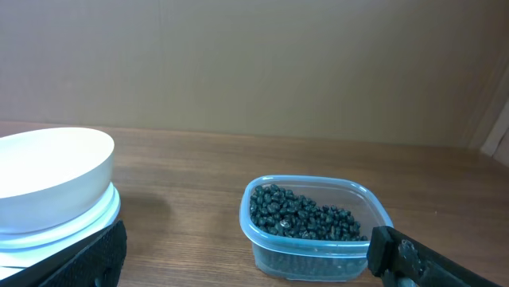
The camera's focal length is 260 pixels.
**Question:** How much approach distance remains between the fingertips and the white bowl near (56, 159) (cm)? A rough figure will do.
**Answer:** 25 cm

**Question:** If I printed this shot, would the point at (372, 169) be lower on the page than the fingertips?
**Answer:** no

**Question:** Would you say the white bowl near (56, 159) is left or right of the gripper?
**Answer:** left

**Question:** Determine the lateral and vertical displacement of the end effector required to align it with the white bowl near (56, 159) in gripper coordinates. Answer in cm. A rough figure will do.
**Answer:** 28 cm to the left, 10 cm down

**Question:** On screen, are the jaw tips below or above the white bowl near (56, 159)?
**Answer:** below

